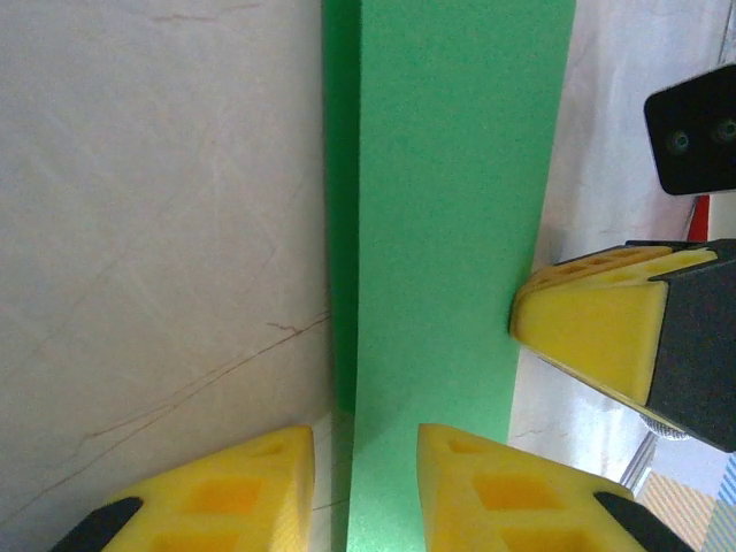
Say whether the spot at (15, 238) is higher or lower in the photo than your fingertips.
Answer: Higher.
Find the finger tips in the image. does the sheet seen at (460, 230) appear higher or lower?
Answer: Higher.
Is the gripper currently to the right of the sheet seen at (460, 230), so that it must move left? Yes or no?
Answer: No.
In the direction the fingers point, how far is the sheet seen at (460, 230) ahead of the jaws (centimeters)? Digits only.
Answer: 3.9
